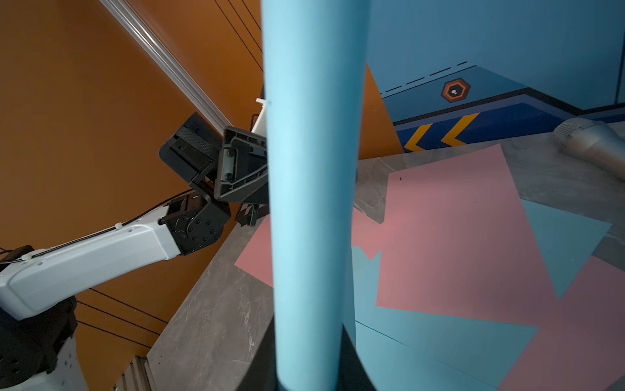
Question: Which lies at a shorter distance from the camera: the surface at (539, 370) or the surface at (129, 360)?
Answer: The surface at (539, 370).

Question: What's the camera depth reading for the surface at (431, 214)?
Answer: 40.7 centimetres.

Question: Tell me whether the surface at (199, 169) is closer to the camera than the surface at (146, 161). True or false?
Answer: True.

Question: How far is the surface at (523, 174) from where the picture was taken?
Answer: 35.8 centimetres.

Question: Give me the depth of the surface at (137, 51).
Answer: 70.6 centimetres.

